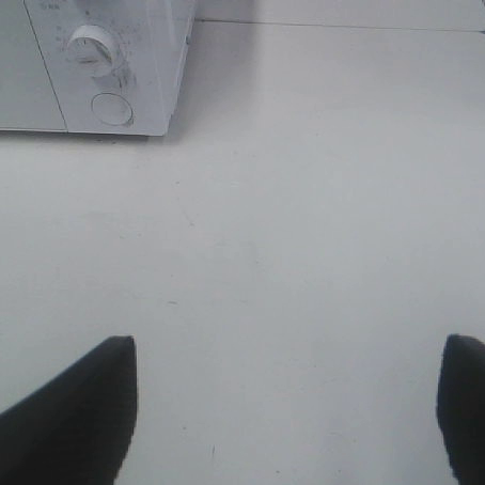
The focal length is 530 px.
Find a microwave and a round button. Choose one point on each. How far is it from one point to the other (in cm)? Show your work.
Microwave: at (88, 66), depth ~ 43.6 cm
Round button: at (111, 107), depth ~ 48.6 cm
Gap across the image ~ 2.1 cm
Depth gap = 48.6 - 43.6 = 5.0 cm
Straight-line distance = sqrt(gap across the image**2 + depth gap**2) = sqrt(2.1**2 + 5.0**2) = 5.4 cm
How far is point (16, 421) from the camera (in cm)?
8.1
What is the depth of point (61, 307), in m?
0.407
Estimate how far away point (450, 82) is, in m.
0.628
